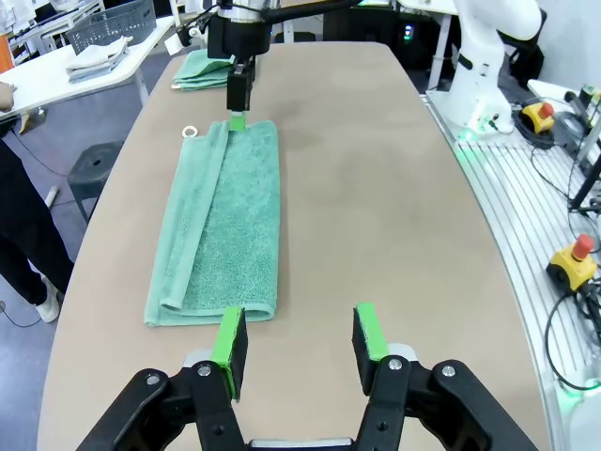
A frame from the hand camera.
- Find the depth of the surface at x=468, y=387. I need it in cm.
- approximately 8.9 centimetres
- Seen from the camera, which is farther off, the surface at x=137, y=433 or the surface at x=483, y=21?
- the surface at x=483, y=21
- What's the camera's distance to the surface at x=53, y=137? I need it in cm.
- approximately 221.0 centimetres
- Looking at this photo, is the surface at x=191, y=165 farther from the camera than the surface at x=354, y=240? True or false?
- true
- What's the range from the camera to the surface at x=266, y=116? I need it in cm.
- approximately 60.6 centimetres
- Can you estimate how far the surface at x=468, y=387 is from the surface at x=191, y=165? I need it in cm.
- approximately 52.0 centimetres
